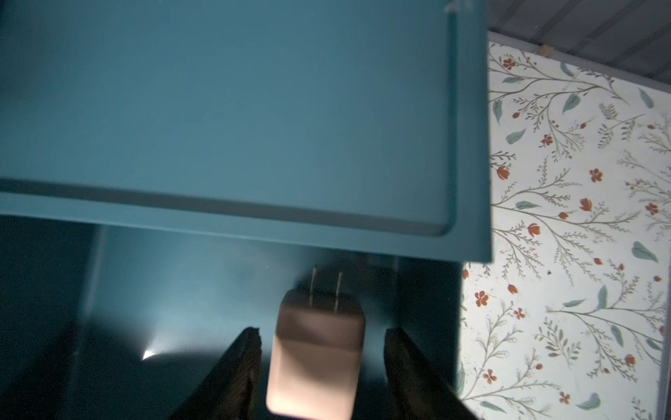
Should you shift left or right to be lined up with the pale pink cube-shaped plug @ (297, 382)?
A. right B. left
B
